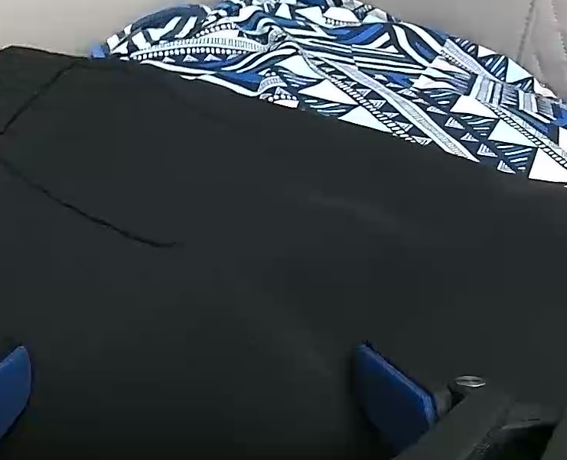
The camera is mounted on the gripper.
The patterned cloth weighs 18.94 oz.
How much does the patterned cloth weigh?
18.94 oz
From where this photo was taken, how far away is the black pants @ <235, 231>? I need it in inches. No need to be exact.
6 inches
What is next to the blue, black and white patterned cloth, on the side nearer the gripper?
A piece of black fabric
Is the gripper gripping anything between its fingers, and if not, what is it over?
Gripping nothing; it is over black fabric
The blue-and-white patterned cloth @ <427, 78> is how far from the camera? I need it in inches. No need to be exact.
13 inches
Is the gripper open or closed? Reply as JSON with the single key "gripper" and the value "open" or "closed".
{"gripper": "open"}
